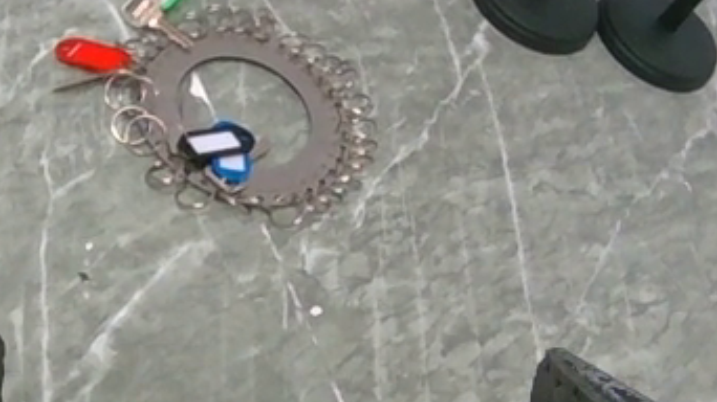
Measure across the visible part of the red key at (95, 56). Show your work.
Physical size ≈ 4.3 cm
Opposite edges: (57, 48), (129, 64)
Size in the image = √((129 − 57)² + (64 − 48)²) = 74 px
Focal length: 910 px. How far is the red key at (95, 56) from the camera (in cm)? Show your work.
Distance = focal length × physical size / size in the image = 910 × 4.3 / 74 = 52.9 cm
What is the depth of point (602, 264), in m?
0.59
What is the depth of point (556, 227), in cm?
60.0
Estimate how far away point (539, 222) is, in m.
0.60
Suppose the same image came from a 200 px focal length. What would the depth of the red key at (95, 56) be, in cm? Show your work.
Distance = focal length × physical size / size in the image = 200 × 4.3 / 74 = 11.6 cm
